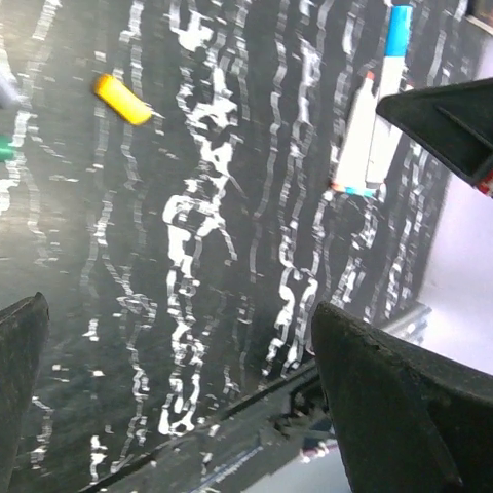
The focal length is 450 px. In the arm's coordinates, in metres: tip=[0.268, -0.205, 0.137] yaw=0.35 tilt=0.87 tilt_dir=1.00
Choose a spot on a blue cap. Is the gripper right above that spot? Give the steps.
Blue cap: at (401, 25)
Spot straight below the gripper: (19, 219)
Offset right in the image ≈ 0.233 m
Offset up in the image ≈ 0.099 m
Image right, in the arm's axes = (cos(yaw), sin(yaw)) = (cos(0.35), sin(0.35)) = (0.939, 0.343)
Image up, in the arm's axes = (-sin(yaw), cos(yaw)) = (-0.343, 0.939)
Move = offset right × image right + offset up × image up = 0.233 × (0.939, 0.343) + 0.099 × (-0.343, 0.939) = (0.185, 0.173) m
Target = tip + move = (0.268, -0.205) + (0.185, 0.173) = (0.453, -0.032) m
Distance to move = √(0.185² + 0.173²) = 0.253 m
Lined up (within 0.02 m)? 0.253 ≥ 0.02, so no
